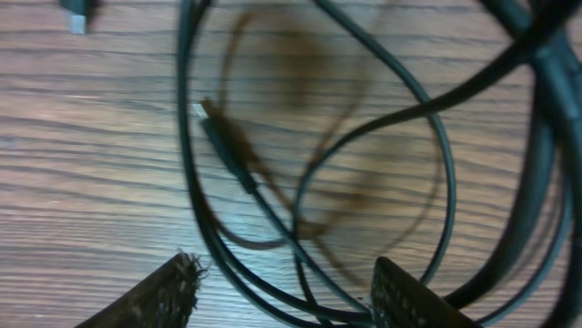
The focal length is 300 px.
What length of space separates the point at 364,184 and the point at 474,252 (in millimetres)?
74

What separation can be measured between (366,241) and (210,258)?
3.07 inches

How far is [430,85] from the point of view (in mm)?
120

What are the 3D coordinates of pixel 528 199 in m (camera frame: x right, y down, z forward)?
(0.115, 0.018, 0.140)

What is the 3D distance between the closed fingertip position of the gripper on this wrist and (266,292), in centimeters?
6.9

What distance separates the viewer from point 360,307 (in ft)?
0.52

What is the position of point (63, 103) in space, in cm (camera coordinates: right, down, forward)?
(-9.0, -2.4, 11.7)

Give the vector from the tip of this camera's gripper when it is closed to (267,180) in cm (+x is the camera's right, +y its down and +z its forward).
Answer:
(-0.9, -2.7, 3.8)

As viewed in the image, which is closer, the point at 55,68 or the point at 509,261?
the point at 55,68

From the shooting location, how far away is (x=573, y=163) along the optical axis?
13.3cm

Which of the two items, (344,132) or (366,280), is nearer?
(344,132)

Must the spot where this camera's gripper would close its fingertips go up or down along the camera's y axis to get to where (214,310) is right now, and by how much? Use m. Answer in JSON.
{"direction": "down", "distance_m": 0.045}

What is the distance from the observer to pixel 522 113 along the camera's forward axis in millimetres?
126

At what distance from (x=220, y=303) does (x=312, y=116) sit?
0.11 meters

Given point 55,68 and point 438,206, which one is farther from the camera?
point 438,206

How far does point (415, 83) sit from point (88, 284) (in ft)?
0.60

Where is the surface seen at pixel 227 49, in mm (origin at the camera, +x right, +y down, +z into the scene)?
(-23, -43, 112)

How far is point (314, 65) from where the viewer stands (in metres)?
0.12

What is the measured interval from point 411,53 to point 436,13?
0.053 feet

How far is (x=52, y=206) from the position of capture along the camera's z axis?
133 millimetres

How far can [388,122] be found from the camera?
0.12 m

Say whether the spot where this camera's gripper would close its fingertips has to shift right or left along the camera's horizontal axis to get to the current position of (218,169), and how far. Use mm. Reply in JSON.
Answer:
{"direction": "left", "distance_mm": 30}

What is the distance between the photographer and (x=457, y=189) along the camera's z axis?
5.43 inches

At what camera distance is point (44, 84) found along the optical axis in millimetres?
114

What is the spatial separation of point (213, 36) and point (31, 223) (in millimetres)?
121
